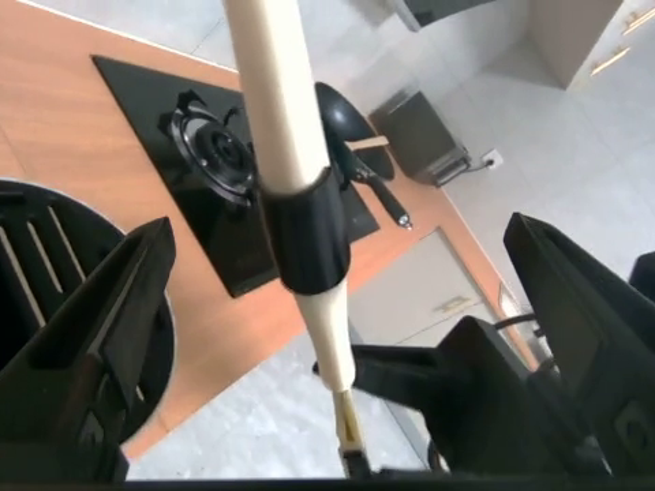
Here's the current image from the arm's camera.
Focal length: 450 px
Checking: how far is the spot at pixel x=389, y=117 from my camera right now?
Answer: 1.81 meters
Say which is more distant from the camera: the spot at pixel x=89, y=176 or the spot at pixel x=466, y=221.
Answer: the spot at pixel x=466, y=221
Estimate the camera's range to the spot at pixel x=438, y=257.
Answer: 1.74 meters
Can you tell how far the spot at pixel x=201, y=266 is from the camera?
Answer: 0.59 meters
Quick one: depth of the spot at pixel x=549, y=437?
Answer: 0.16 meters
